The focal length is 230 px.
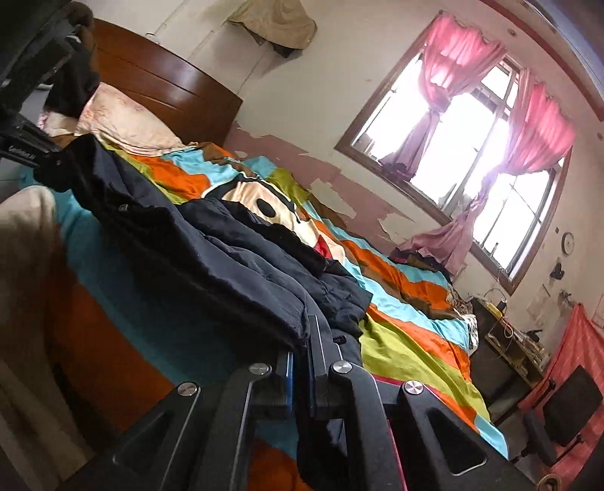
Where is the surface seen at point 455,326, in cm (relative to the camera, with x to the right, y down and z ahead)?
(73.4, 29.6, 87.4)

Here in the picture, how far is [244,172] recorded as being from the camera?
1019 mm

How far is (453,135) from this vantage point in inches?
48.04

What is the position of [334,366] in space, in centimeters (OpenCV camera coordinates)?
(1.2, 3.6, 7.3)

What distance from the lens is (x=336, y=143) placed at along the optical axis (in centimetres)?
146.4

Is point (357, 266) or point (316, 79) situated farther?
point (316, 79)

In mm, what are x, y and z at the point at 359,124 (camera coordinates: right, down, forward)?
(433, -977, 1385)

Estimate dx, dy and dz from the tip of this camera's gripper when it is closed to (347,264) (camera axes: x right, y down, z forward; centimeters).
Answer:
(19.3, -3.1, 78.6)

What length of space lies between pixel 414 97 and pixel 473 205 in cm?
91.0

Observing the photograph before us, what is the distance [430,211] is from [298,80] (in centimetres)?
141.1

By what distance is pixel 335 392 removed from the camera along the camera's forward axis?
6.7 cm

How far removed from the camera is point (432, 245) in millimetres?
1352

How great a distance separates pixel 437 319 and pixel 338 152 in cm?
123.5

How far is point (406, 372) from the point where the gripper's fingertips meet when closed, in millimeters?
415

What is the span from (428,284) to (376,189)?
720mm

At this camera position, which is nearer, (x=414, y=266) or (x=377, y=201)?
(x=414, y=266)

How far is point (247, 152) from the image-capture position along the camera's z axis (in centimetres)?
165.6

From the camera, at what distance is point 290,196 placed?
1.262 m

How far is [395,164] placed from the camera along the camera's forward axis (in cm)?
131.3

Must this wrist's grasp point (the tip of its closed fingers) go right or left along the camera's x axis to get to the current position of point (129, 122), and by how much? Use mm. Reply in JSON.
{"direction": "left", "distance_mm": 651}

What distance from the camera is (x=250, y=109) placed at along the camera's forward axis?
157.0cm

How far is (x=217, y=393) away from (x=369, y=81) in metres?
1.932

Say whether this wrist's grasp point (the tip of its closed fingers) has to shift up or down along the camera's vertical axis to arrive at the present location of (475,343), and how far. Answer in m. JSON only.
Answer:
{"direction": "down", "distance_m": 0.384}

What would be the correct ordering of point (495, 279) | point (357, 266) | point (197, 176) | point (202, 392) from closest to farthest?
point (202, 392)
point (197, 176)
point (357, 266)
point (495, 279)

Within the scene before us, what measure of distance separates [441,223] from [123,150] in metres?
1.808

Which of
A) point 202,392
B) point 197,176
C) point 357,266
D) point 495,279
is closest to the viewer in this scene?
point 202,392
